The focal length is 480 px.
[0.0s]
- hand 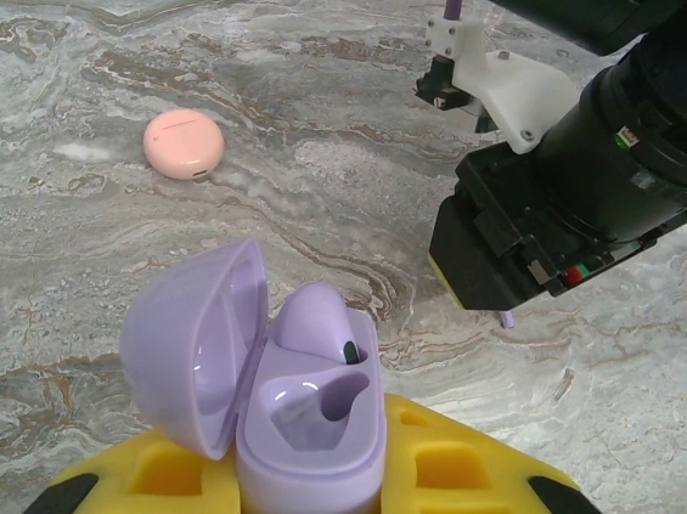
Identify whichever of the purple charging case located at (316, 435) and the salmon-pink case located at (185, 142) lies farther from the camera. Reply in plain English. The salmon-pink case is more distant.
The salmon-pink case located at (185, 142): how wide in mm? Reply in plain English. About 48 millimeters across.
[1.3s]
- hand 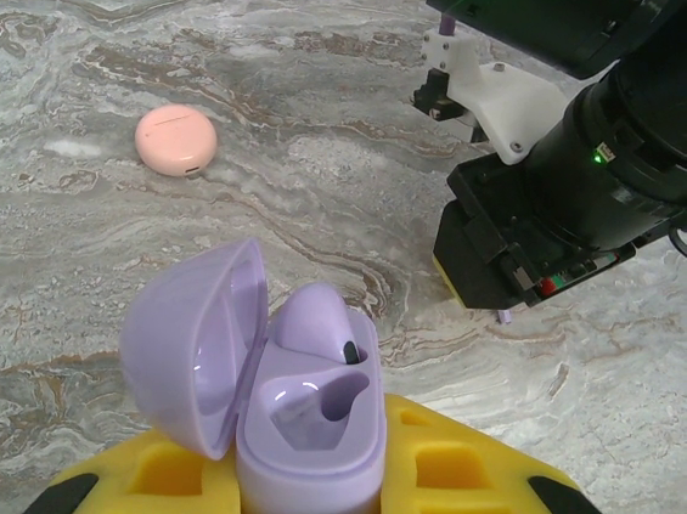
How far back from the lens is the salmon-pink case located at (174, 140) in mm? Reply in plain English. The camera is 288 millimeters from the salmon-pink case located at (174, 140).
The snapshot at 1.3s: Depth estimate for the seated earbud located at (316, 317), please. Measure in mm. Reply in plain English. The depth is 78 millimeters.
